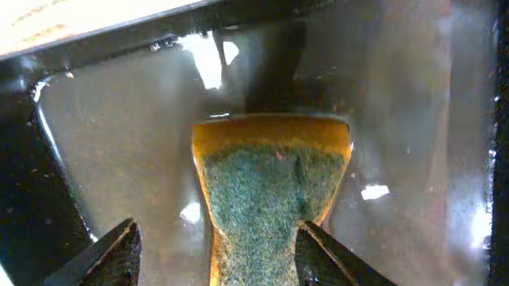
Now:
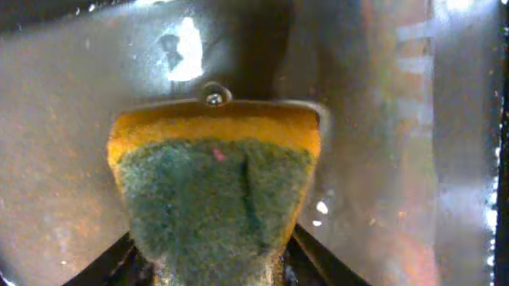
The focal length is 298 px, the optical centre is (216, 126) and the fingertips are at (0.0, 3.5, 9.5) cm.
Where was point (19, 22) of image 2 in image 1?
[111, 55]
